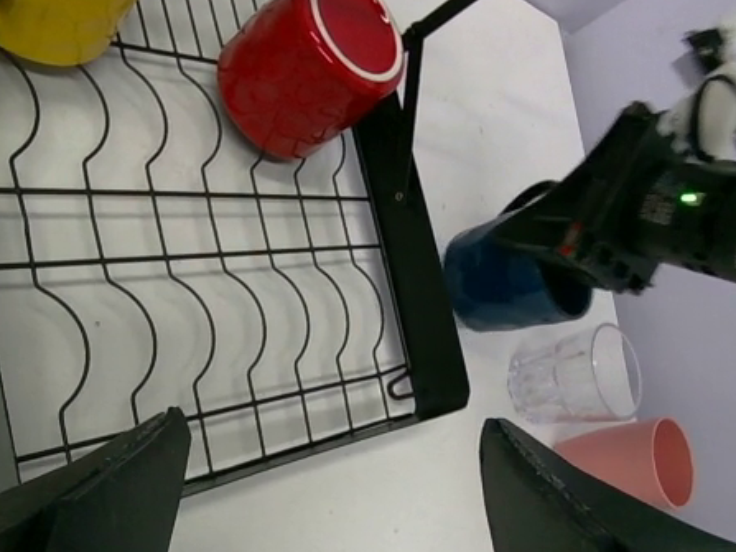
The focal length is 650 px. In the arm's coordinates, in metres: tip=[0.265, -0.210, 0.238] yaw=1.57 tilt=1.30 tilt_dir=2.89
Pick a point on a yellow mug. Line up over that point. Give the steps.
Yellow mug: pixel (58, 9)
Going straight down, the gripper lands at: (31, 496)
Error right in the picture ≈ -0.045 m (measured parallel to the ground, though from here the point appears right of the landing spot)
Error up in the picture ≈ 0.213 m
Picture right, in the arm's axes = (cos(yaw), sin(yaw)) = (cos(1.57), sin(1.57)) = (0.001, 1.000)
Picture up, in the arm's axes = (-sin(yaw), cos(yaw)) = (-1.000, 0.001)
Move = error right * picture right + error up * picture up = -0.045 * (0.001, 1.000) + 0.213 * (-1.000, 0.001) = (-0.213, -0.045) m
Target = tip + move = (0.265, -0.210) + (-0.213, -0.045) = (0.052, -0.255) m
Distance to move = sqrt((-0.213)^2 + (-0.045)^2) = 0.218 m
Lined up before moving (within 0.02 m)? 0.218 >= 0.02, so no
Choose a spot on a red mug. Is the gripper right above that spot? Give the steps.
Red mug: pixel (318, 55)
Going straight down, the gripper lands at: (31, 496)
Error right in the picture ≈ 0.076 m
Error up in the picture ≈ 0.234 m
Picture right, in the arm's axes = (cos(yaw), sin(yaw)) = (cos(1.57), sin(1.57)) = (0.001, 1.000)
Picture up, in the arm's axes = (-sin(yaw), cos(yaw)) = (-1.000, 0.001)
Move = error right * picture right + error up * picture up = 0.076 * (0.001, 1.000) + 0.234 * (-1.000, 0.001) = (-0.234, 0.076) m
Target = tip + move = (0.265, -0.210) + (-0.234, 0.076) = (0.031, -0.134) m
Distance to move = sqrt((-0.234)^2 + 0.076^2) = 0.246 m
Lined up (within 0.02 m)? 0.246 >= 0.02, so no
